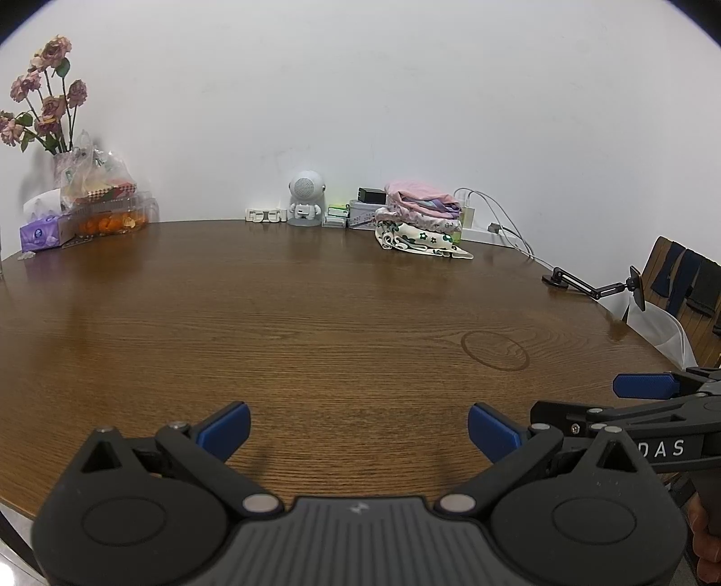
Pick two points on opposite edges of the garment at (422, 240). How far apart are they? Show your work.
True span: about 17.0 cm
Edge pixels: (375, 233), (456, 245)
Span in the image = sqrt((456 - 375)^2 + (245 - 233)^2) = 82 px
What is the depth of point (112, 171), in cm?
64.0
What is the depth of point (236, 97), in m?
0.652
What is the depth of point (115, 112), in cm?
59.8
